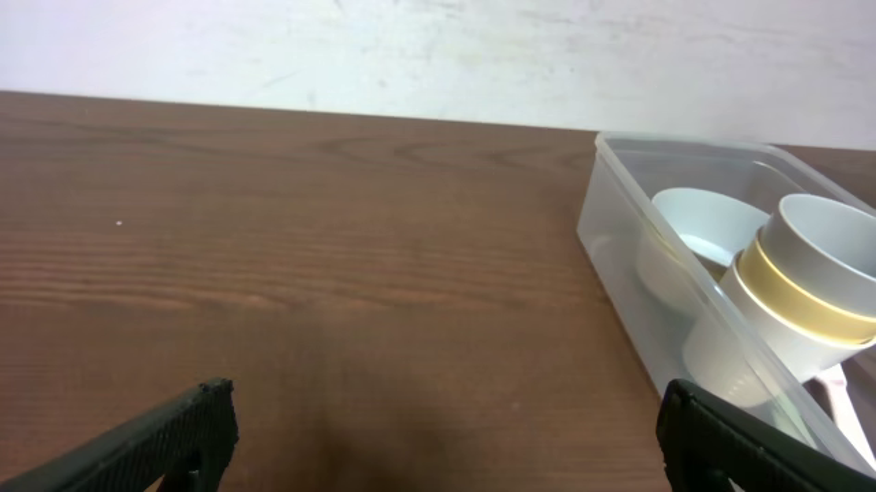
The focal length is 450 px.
- From the jaws, how far left or right is the bowl @ (705, 228)? Reply in plain English.
- Best guess: 238 mm to the right.
- Sideways adjustment for the container @ (616, 233)? Reply in plain English.
- 138 mm to the right, roughly.
- Along the line the hand is pointing, how far ahead of the fingertips does the bowl @ (705, 228) lie? Reply in plain English.
- 291 mm.
